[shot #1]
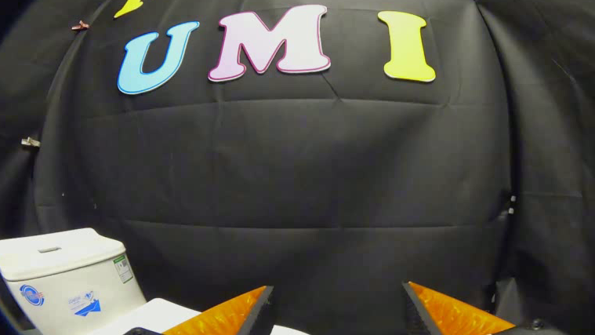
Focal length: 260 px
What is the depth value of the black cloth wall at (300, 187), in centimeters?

around 66.4 centimeters

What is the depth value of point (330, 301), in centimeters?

around 63.7 centimeters

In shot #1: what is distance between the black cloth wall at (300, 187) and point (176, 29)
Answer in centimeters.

around 80.7 centimeters

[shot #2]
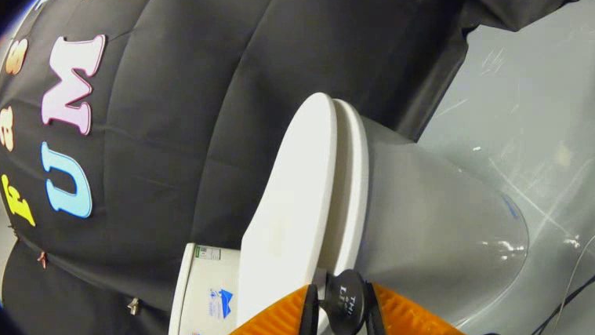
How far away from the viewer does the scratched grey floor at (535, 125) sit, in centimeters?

around 37.2 centimeters

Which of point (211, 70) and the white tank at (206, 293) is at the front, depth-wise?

the white tank at (206, 293)

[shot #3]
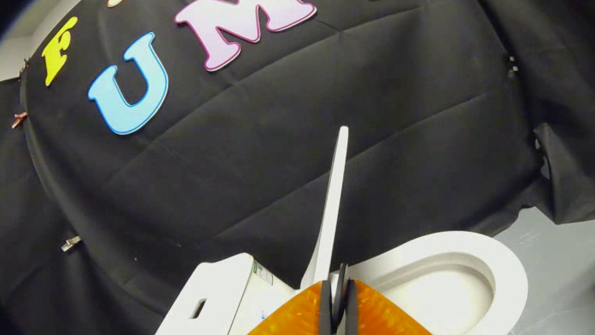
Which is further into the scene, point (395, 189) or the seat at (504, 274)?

point (395, 189)

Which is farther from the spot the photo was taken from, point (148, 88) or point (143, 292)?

point (143, 292)

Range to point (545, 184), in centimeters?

around 74.9 centimeters

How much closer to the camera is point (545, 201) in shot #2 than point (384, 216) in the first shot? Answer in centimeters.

32.0 centimeters

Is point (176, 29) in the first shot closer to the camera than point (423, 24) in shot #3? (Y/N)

N

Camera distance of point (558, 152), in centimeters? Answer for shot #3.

around 59.5 centimeters

